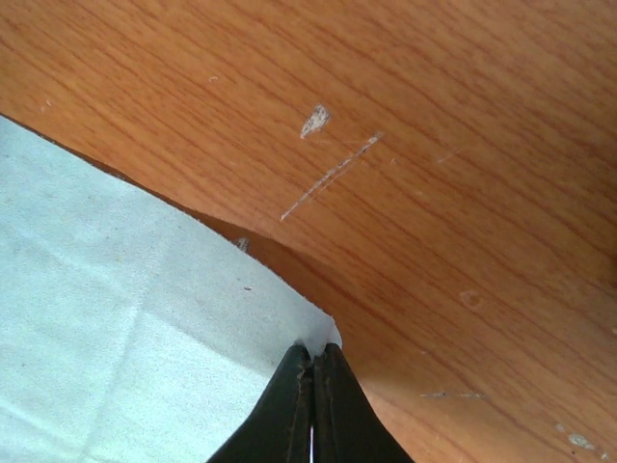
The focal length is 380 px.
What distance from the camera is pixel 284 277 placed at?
93 mm

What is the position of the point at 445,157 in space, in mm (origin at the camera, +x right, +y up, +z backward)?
(30, 16, -82)

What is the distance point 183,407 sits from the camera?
0.107m

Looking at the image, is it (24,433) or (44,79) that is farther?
(24,433)

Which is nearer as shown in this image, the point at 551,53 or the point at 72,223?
the point at 551,53

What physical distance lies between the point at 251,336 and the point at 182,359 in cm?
2.2

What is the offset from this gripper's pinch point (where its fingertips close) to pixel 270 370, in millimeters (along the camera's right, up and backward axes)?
(-12, -5, -5)

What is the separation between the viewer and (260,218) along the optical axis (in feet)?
0.298

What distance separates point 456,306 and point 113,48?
0.329 ft

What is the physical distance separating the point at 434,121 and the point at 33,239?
0.106 meters

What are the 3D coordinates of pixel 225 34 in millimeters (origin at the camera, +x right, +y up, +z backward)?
(-18, 43, -83)

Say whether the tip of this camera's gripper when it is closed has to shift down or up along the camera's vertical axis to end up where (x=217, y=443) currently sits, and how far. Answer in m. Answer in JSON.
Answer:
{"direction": "down", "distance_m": 0.030}

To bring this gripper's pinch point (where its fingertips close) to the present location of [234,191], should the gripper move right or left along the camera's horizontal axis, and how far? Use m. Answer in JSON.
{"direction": "left", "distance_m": 0.019}

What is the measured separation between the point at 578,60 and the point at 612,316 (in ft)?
0.186

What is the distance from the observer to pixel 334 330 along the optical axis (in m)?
0.094

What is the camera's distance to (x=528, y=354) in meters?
0.089

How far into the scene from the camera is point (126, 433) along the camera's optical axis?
0.368ft

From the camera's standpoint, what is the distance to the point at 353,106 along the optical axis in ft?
0.271

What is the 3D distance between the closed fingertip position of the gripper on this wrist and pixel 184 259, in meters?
0.041

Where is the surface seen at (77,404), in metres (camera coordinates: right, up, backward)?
(-0.070, -0.053, -0.112)

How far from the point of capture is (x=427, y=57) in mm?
78

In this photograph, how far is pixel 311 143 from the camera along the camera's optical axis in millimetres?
85

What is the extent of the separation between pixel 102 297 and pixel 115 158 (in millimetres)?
38
